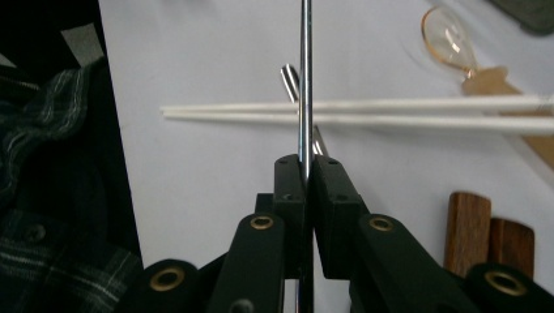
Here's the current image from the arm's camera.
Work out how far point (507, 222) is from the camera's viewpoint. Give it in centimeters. 12.1
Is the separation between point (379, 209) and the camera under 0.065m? No.
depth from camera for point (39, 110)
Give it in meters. 0.312
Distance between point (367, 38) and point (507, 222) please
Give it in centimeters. 13.8
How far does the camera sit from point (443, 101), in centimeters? 15.2
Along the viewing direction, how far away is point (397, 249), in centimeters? 6.2
